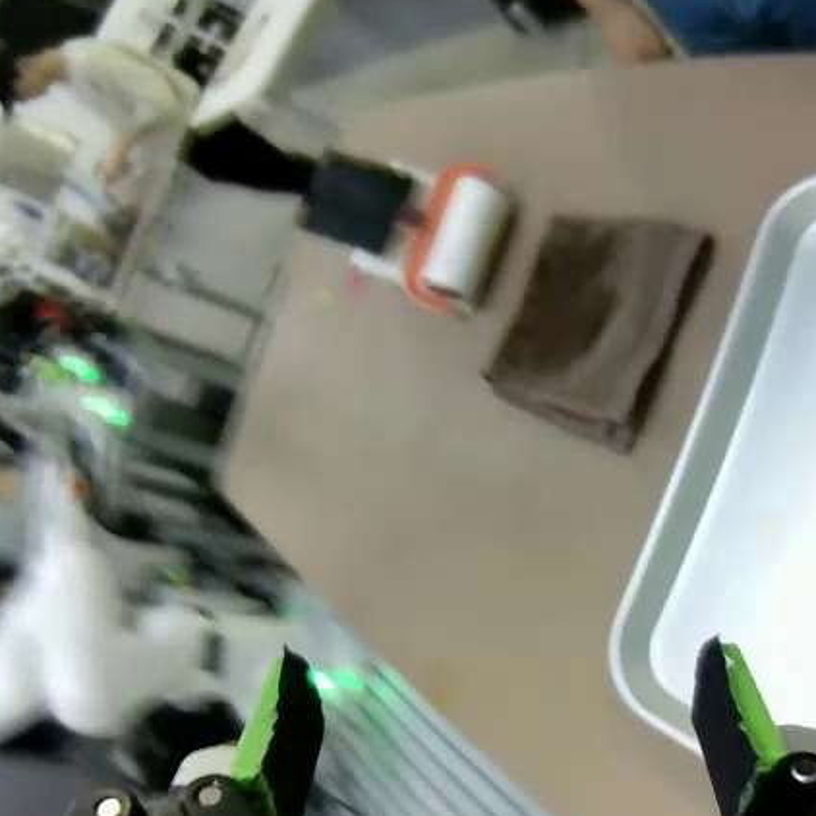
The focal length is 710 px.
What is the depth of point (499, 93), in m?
0.709
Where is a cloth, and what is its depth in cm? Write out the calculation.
Position in the image: (613, 281)
Edge pixels: (553, 421), (639, 220)
Apparent size = sqrt((639 - 553)^2 + (421 - 220)^2) = 219 px
Actual size ≈ 17.0 cm
Distance = focal length * actual size / apparent size = 710 * 17.0 / 219 = 55.1 cm
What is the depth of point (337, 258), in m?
0.889
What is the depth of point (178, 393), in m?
2.377
